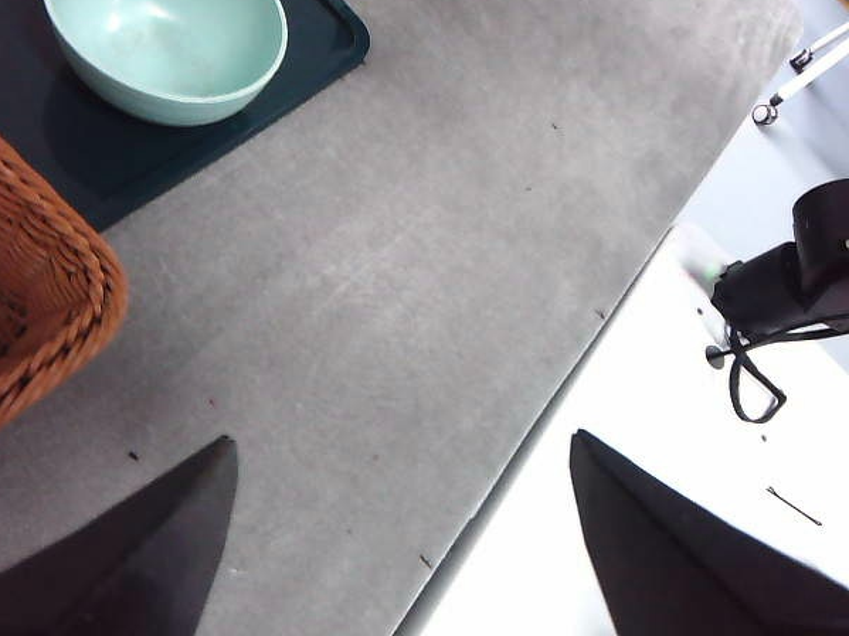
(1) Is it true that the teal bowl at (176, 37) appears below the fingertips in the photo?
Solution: No.
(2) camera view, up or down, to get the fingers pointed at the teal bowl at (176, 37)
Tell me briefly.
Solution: Up, in the image.
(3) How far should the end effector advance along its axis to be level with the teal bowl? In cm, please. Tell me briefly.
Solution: About 31.6 cm, forward only.
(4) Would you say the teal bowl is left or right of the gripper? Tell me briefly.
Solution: Left, I think.
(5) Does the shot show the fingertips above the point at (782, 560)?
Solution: Yes.
